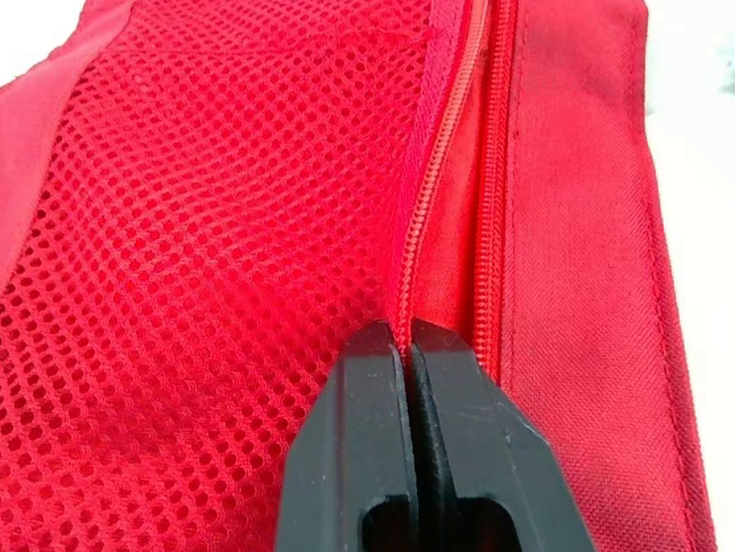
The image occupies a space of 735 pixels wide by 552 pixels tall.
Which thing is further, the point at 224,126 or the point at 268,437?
the point at 224,126

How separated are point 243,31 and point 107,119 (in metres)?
0.044

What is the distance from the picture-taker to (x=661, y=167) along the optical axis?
0.116 m

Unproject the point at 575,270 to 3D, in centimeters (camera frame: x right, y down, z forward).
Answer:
(4.1, -0.1, 10.4)

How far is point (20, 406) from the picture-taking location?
0.332 feet

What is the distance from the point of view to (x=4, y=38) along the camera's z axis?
17.6cm

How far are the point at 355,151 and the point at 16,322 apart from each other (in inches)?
3.37

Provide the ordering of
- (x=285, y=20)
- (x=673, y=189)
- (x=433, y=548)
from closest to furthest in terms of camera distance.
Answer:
(x=433, y=548), (x=673, y=189), (x=285, y=20)

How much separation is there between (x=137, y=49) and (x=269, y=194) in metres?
0.068

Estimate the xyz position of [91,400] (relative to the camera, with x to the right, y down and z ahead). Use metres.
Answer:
(-0.055, 0.025, 0.099)

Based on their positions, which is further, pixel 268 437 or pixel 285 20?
pixel 285 20

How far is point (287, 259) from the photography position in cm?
11.0

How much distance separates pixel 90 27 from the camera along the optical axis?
0.160m

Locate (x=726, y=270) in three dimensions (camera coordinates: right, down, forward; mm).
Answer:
(70, -1, 102)

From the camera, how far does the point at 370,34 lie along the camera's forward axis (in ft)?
0.444

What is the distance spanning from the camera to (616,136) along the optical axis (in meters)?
0.120

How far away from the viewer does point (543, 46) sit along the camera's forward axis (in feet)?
0.414

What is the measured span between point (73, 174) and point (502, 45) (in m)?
0.110

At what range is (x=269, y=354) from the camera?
0.101 metres

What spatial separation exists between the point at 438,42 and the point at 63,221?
101 millimetres

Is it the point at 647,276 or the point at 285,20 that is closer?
the point at 647,276

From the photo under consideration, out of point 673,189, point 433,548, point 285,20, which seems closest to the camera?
point 433,548

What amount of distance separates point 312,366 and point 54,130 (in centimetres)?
9.7
